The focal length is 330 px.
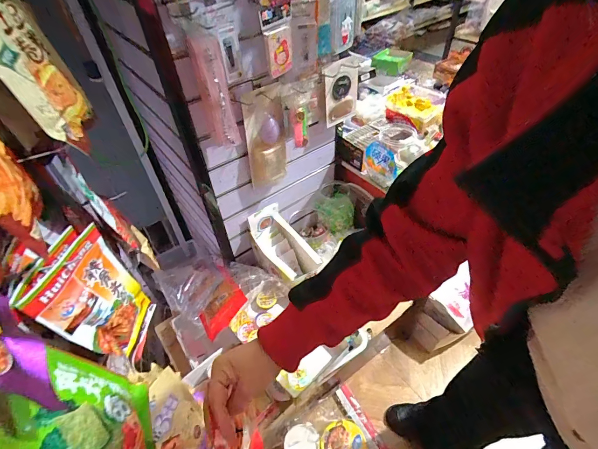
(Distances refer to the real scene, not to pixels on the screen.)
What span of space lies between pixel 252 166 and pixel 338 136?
0.322 meters

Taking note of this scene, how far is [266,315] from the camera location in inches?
34.60

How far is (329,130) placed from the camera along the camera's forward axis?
37.49 inches

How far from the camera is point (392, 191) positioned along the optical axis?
0.347 meters

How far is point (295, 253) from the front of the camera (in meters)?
1.020

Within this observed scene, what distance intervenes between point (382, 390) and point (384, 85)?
1103 mm

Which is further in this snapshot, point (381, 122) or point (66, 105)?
point (381, 122)

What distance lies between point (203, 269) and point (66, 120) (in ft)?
1.825

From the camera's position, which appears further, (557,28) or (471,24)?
(471,24)

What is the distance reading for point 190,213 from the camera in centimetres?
112.4

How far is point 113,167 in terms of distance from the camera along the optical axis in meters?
1.052

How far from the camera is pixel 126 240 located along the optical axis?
1.958 ft

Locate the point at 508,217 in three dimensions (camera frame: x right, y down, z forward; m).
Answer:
(0.130, -0.004, 0.203)

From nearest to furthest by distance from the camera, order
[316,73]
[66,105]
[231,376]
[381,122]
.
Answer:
[231,376] → [66,105] → [316,73] → [381,122]

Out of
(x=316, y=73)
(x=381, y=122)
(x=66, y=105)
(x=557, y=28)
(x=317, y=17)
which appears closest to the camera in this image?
(x=557, y=28)

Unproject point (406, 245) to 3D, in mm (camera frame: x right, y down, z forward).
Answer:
(113, 22, 345)

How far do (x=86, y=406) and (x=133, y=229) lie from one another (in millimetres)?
445

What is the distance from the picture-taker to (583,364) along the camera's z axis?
0.196m

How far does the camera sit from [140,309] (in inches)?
22.92

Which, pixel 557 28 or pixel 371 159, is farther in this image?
pixel 371 159

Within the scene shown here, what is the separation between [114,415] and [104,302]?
6.66 inches

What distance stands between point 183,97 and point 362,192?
61.3 cm

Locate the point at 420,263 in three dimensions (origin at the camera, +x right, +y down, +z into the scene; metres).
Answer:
(0.128, 0.042, 0.344)
